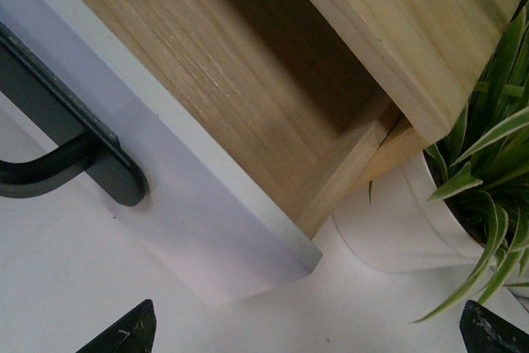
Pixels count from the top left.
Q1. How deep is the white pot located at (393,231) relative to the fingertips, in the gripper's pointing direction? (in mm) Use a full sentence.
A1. For the fingertips to be even with the white pot located at (393,231), the arm must advance 213 millimeters.

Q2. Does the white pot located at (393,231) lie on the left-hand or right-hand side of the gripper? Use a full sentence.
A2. To center on the white pot located at (393,231), the arm must translate right.

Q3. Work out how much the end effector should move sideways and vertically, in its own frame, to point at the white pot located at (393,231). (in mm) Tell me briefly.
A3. You'd move 102 millimeters to the right and 103 millimeters down.

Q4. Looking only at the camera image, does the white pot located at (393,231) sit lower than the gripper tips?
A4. No.

